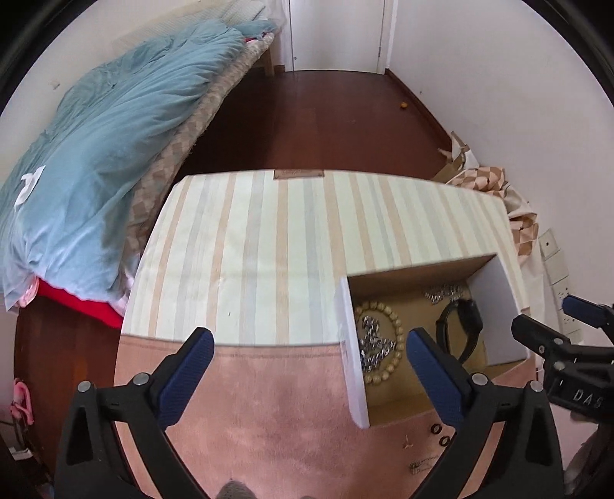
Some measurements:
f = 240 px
whether point <495, 280> is farther from the viewer than point <400, 233> No
Tell me by how much point <294, 153> is farther from the camera than the open cardboard box at <499, 303>. (in inches) Roughly is fine. Number only. 33
So how far away from us is the black wristband at <466, 325> in this picture in inches? Roughly is fine. Number only. 8
What is the Euclidean distance between point <324, 279> and point <495, 280> in inches? Roughly is fine. Number only. 8
